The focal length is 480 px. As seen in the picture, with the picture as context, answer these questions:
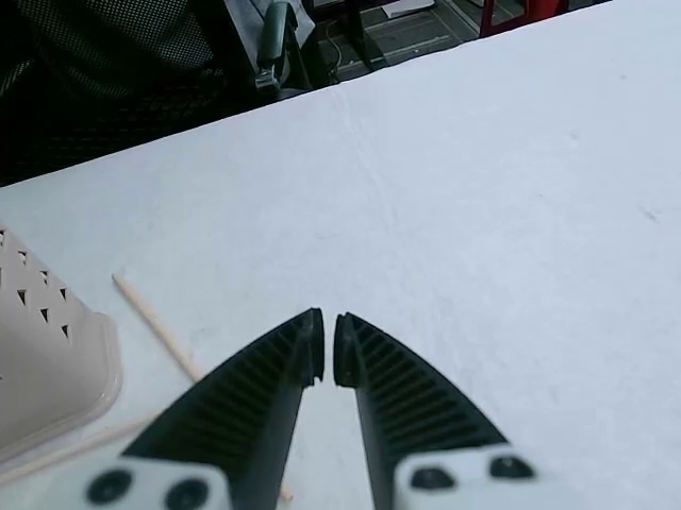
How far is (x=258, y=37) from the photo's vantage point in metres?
0.766

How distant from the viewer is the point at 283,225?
12.58 inches

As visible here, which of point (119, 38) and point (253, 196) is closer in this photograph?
point (253, 196)

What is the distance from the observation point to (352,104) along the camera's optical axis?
15.19 inches

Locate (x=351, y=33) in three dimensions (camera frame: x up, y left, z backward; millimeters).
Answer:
(771, -2, -1670)

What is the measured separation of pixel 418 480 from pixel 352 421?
163 mm

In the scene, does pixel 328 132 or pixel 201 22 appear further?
pixel 201 22

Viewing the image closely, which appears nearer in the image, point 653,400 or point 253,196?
point 653,400

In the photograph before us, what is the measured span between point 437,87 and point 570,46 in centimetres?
11.2

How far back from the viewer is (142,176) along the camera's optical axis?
375mm

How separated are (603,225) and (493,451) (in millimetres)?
234

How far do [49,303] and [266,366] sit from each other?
174mm

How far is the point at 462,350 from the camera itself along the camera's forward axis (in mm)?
247

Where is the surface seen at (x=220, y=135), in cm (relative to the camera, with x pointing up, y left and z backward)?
(9.7, 10.6, -39.0)

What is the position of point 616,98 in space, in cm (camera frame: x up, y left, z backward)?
(11.1, -18.8, -34.1)

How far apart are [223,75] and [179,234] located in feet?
1.283

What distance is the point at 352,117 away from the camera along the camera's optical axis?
376 millimetres

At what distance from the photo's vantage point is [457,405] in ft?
0.320

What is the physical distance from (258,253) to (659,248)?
0.233m

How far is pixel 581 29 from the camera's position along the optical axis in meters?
0.397

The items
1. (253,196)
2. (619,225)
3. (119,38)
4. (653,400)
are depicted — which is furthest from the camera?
(119,38)

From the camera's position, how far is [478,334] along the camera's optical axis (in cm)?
25.1

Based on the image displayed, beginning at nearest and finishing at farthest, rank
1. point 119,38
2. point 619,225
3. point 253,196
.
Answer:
point 619,225, point 253,196, point 119,38
